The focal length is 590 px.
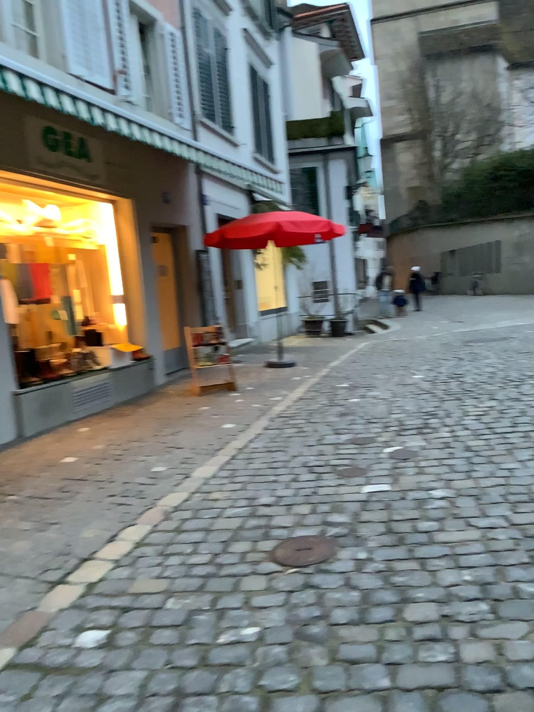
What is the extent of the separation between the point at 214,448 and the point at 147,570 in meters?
1.82

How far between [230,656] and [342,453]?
224 cm

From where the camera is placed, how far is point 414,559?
8.34ft

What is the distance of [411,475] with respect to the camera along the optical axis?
3.56 m

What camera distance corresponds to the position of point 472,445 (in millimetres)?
3971

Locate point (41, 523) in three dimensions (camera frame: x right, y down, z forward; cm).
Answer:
(-127, 99, 336)

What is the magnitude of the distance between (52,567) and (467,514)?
80.0 inches

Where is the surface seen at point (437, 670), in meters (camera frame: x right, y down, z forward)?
(0.53, 1.00, 1.84)

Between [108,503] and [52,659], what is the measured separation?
1446 mm

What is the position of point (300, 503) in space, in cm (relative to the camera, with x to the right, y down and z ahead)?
(20, 88, 334)

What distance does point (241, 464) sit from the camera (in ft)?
13.5

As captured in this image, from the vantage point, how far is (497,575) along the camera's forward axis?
91.7 inches

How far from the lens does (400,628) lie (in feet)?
6.78

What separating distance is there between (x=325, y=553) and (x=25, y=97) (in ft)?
10.3

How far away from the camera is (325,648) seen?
2.02 metres

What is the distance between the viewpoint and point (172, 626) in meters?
2.28

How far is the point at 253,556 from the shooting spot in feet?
9.10
